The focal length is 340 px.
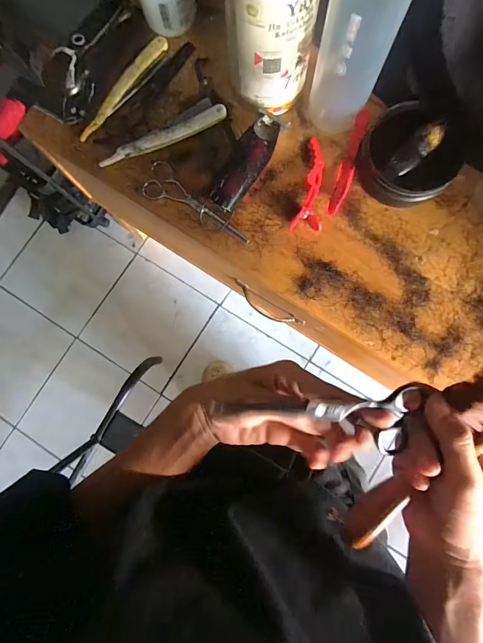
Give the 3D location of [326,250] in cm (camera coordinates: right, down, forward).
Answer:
(9.5, -8.0, 38.4)

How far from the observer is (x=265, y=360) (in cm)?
127.7

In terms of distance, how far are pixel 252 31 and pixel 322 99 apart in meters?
0.099

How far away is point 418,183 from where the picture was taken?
1.330 ft

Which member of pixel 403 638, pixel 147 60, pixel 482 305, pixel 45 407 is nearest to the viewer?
pixel 403 638

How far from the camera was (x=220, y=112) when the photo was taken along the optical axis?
14.98 inches

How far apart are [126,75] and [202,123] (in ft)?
0.377

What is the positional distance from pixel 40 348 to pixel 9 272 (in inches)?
13.17

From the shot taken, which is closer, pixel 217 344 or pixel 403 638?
pixel 403 638

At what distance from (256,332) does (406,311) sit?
0.921 m

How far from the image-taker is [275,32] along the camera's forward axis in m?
0.298

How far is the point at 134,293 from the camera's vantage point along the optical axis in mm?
1304

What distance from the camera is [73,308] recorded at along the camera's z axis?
1380 millimetres

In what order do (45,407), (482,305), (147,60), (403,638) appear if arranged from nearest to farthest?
(403,638) → (482,305) → (147,60) → (45,407)

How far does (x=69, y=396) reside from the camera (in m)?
1.255

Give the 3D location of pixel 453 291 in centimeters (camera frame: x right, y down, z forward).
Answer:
(23.2, -3.3, 37.4)

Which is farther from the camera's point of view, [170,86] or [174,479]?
[170,86]

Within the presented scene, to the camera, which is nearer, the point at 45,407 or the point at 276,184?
the point at 276,184

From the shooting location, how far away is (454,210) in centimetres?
38.4

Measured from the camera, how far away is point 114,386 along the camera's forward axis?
1269 mm

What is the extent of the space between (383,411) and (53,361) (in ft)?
4.505

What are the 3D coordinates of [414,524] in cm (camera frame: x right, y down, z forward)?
(13.1, 15.4, 25.9)

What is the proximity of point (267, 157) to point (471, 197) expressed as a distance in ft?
0.765
